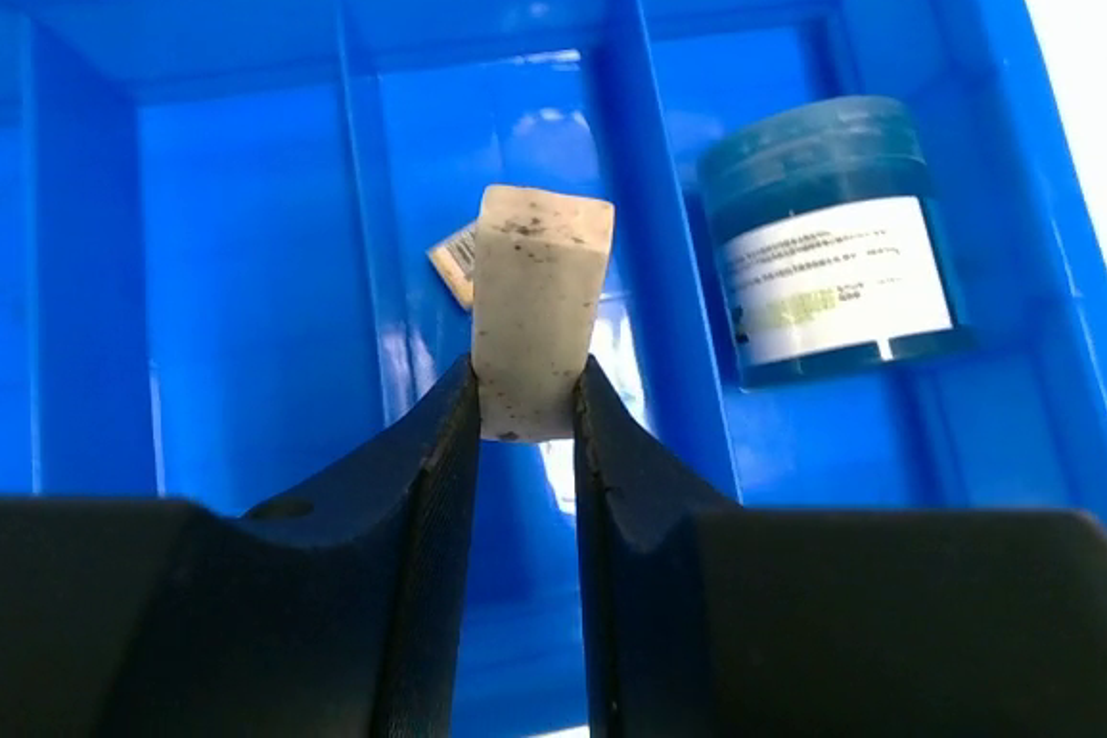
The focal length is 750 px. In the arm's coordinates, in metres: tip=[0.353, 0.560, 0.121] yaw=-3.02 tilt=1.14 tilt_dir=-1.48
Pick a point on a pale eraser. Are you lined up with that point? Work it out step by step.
Pale eraser: at (542, 307)
Going straight down, the gripper lands at: (527, 373)
Error right in the image ≈ 0.002 m
Error up in the image ≈ 0.006 m
Image right, in the arm's axes = (cos(yaw), sin(yaw)) = (cos(-3.02), sin(-3.02)) = (-0.993, -0.121)
Image up, in the arm's axes = (-sin(yaw), cos(yaw)) = (0.121, -0.993)
Move = error right * image right + error up * image up = 0.002 * (-0.993, -0.121) + 0.006 * (0.121, -0.993) = (-0.001, -0.006) m
Target = tip + move = (0.353, 0.560) + (-0.001, -0.006) = (0.352, 0.554) m
Length of the move = sqrt((-0.001)^2 + (-0.006)^2) = 0.006 m
Lined up (within 0.02 m)? 0.006 < 0.02, so yes
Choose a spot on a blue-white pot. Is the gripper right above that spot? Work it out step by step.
Blue-white pot: at (826, 229)
Going straight down, the gripper lands at: (527, 373)
Error right in the image ≈ 0.077 m
Error up in the image ≈ 0.042 m
Image right, in the arm's axes = (cos(yaw), sin(yaw)) = (cos(-3.02), sin(-3.02)) = (-0.993, -0.121)
Image up, in the arm's axes = (-sin(yaw), cos(yaw)) = (0.121, -0.993)
Move = error right * image right + error up * image up = 0.077 * (-0.993, -0.121) + 0.042 * (0.121, -0.993) = (-0.071, -0.051) m
Target = tip + move = (0.353, 0.560) + (-0.071, -0.051) = (0.282, 0.509) m
Length of the move = sqrt((-0.071)^2 + (-0.051)^2) = 0.087 m
Lined up (within 0.02 m)? 0.087 >= 0.02, so no
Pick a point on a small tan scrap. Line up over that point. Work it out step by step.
Small tan scrap: at (454, 255)
Going straight down, the gripper lands at: (527, 373)
Error right in the image ≈ -0.022 m
Error up in the image ≈ 0.046 m
Image right, in the arm's axes = (cos(yaw), sin(yaw)) = (cos(-3.02), sin(-3.02)) = (-0.993, -0.121)
Image up, in the arm's axes = (-sin(yaw), cos(yaw)) = (0.121, -0.993)
Move = error right * image right + error up * image up = -0.022 * (-0.993, -0.121) + 0.046 * (0.121, -0.993) = (0.027, -0.043) m
Target = tip + move = (0.353, 0.560) + (0.027, -0.043) = (0.380, 0.517) m
Length of the move = sqrt(0.027^2 + (-0.043)^2) = 0.051 m
Lined up before the move (within 0.02 m)? 0.051 >= 0.02, so no
